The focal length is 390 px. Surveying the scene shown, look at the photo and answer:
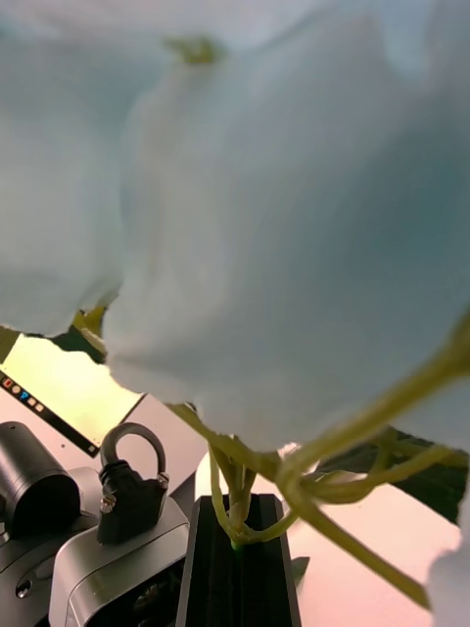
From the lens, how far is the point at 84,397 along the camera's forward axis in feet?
5.522

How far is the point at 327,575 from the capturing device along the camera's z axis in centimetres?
44.3

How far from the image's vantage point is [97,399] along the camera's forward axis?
1711mm

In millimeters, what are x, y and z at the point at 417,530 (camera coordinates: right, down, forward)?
(197, 227, 400)

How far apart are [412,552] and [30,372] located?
1579 mm

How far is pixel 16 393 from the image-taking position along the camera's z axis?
61.48 inches

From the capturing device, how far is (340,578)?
0.428 meters

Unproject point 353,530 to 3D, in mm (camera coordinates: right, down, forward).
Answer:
(149, 260, 459)

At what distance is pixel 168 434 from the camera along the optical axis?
253.5 centimetres

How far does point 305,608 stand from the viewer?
17.21 inches

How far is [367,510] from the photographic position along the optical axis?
18.22 inches

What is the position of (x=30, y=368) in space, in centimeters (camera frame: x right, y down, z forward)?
(-83.2, 22.6, 159.8)

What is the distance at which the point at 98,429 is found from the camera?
1698mm

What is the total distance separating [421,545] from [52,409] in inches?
61.28
